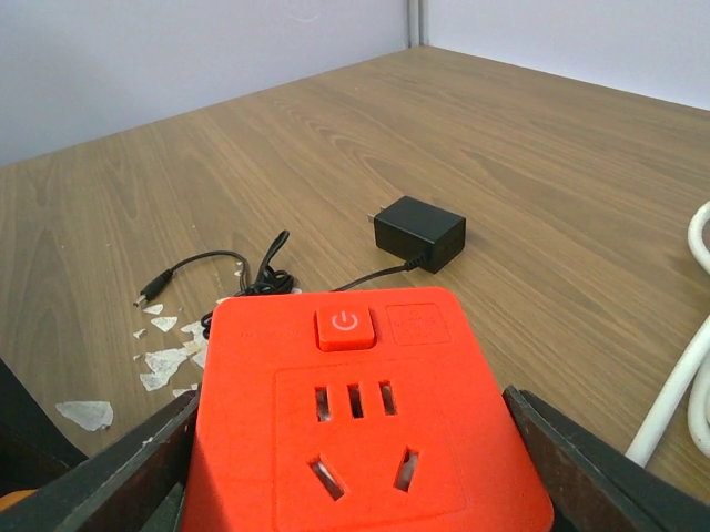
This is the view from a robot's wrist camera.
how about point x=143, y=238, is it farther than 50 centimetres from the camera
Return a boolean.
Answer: false
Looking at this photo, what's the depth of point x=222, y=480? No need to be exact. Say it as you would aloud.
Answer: seven centimetres
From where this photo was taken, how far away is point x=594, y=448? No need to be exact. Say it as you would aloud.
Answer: seven centimetres
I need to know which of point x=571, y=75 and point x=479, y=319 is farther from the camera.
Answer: point x=571, y=75
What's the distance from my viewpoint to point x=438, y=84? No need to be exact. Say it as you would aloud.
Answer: fifty-four centimetres
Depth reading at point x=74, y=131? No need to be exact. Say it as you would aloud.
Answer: fifty-six centimetres
